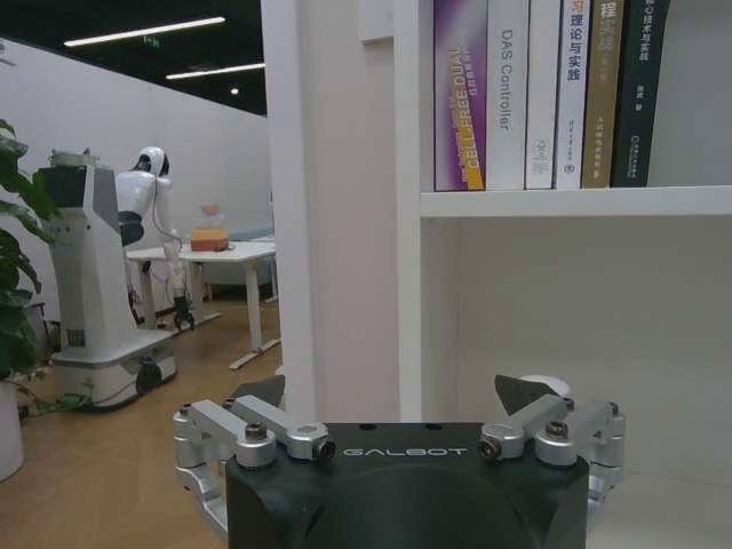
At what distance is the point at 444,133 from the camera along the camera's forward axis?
374 mm

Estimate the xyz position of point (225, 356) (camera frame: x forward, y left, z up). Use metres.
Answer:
(3.057, 0.958, -0.504)

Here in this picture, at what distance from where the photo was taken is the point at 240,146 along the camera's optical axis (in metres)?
4.941

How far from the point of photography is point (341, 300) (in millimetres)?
638

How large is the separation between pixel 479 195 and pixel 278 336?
3.204m

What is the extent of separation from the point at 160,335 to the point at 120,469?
900 millimetres

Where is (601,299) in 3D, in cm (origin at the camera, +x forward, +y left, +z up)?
(52.6, -27.6, -2.0)

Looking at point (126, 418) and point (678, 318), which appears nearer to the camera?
point (678, 318)

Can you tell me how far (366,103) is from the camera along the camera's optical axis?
1.879 ft

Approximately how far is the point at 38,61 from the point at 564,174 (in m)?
3.818

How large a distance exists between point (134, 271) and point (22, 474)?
1.607 meters

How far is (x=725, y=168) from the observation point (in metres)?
0.465

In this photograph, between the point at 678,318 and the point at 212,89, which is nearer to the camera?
the point at 678,318

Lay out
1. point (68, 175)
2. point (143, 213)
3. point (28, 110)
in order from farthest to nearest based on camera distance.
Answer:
point (28, 110)
point (143, 213)
point (68, 175)

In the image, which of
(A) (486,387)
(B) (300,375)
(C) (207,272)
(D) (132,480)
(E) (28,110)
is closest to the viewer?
(A) (486,387)

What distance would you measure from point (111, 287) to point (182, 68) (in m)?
3.995

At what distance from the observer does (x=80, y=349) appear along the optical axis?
2.310 meters

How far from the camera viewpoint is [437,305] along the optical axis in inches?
16.53

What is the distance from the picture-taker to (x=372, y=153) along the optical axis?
58.2 cm

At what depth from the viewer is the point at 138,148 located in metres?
3.708

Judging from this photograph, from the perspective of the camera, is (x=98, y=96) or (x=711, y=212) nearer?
(x=711, y=212)

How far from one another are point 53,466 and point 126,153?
256.9cm

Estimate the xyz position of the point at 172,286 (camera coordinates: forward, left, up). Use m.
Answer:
(2.717, 1.179, -0.025)
